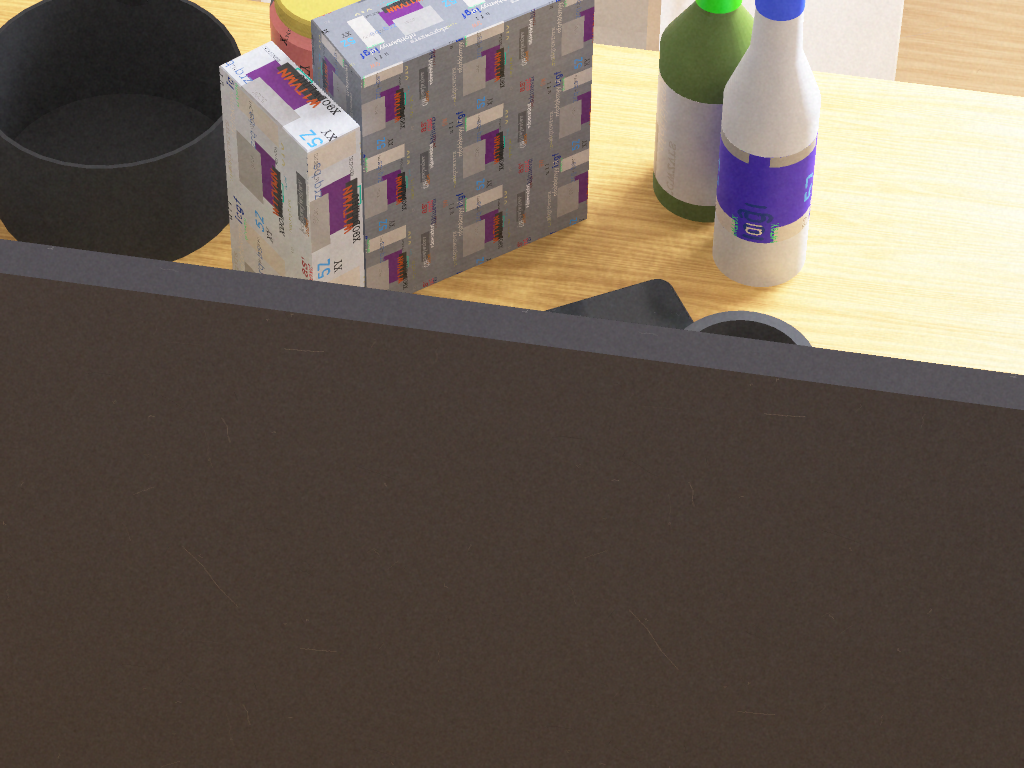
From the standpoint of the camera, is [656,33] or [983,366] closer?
[983,366]

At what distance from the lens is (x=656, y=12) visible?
10.241 feet

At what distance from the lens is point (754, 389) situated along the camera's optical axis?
1.570 m

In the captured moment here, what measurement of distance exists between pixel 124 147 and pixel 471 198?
25.9 centimetres

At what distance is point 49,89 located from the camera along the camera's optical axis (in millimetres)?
2441

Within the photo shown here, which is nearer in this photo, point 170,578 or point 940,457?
point 940,457

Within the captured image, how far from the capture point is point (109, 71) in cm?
245.1

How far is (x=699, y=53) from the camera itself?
2302 millimetres

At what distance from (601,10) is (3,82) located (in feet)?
4.800

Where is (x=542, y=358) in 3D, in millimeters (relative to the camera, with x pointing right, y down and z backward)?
(13, -11, -1579)

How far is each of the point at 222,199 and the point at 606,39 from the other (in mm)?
1468

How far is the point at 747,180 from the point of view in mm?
2292

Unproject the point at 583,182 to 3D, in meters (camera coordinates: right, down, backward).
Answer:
(0.046, -0.129, -2.369)

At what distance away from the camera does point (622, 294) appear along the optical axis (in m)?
2.341

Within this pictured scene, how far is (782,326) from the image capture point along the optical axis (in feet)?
7.444

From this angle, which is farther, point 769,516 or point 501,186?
point 501,186

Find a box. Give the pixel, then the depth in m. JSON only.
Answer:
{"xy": [290, 172], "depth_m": 2.213}

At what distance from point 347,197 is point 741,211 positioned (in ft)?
0.842
